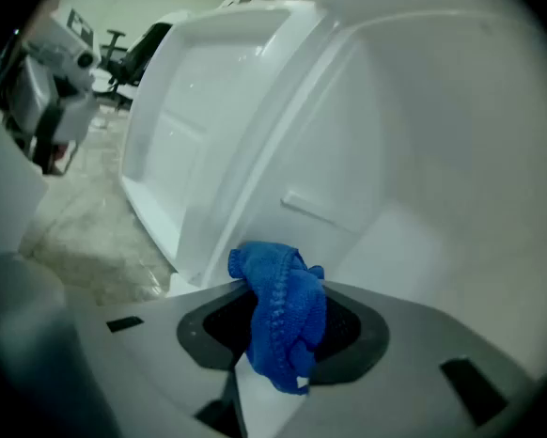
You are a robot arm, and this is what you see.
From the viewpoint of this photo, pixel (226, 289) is 0.088m away.
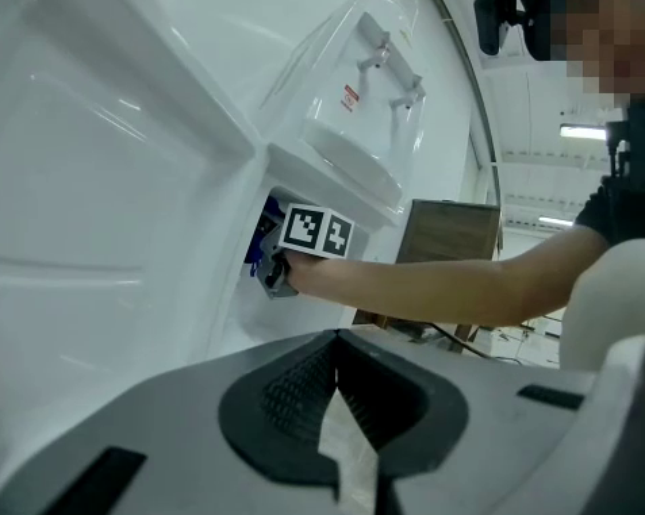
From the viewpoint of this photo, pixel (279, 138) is 0.210m away.
